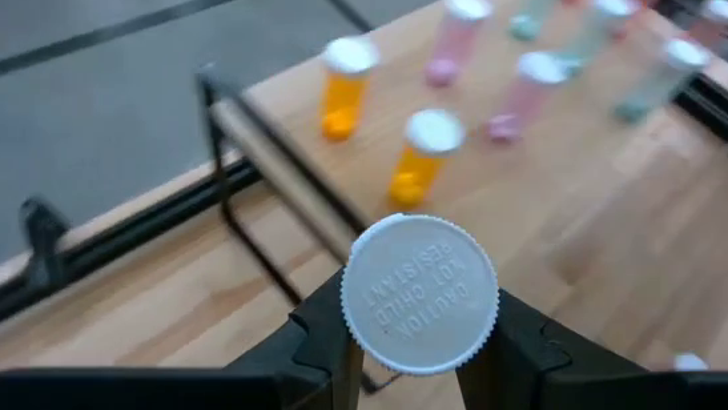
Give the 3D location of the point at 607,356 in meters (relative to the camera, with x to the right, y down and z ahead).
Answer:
(0.036, 0.022, 0.062)

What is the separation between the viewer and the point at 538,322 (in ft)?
0.24

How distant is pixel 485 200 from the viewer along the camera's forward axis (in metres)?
0.28

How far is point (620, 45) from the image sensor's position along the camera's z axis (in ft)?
1.29

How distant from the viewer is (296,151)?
269mm

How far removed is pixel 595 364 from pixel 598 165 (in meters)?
0.30

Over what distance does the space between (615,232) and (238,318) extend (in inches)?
16.10

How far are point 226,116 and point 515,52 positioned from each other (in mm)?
244

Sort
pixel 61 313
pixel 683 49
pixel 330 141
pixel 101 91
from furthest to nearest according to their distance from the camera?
pixel 101 91, pixel 61 313, pixel 683 49, pixel 330 141

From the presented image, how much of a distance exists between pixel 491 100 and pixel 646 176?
1.072 ft

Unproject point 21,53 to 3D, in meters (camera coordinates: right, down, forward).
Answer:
(-1.166, -0.515, 1.482)

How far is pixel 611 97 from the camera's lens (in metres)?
0.35

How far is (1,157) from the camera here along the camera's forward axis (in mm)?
1291

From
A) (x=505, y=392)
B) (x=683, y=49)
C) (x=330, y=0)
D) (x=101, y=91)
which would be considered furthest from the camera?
(x=330, y=0)

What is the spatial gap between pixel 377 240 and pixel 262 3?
6.524 feet

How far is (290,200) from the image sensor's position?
256mm

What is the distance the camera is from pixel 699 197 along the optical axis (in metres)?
0.53

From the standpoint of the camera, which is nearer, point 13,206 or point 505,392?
point 505,392

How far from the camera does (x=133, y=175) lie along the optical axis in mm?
1335

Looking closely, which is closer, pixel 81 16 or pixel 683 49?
pixel 683 49

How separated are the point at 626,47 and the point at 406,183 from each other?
0.963 ft

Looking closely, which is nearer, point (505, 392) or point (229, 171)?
point (505, 392)

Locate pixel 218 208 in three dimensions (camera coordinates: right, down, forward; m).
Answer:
(-0.136, 0.003, 0.407)
